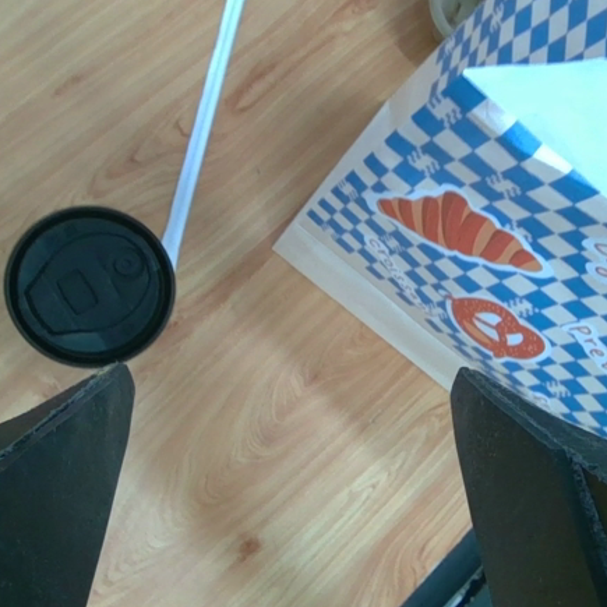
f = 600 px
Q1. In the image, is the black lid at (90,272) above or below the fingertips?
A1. Above

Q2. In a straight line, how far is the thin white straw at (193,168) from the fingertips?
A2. 31.7 centimetres

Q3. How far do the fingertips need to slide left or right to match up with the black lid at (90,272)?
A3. Left by 10.7 centimetres

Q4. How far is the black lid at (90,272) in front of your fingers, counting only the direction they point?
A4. 13.3 centimetres

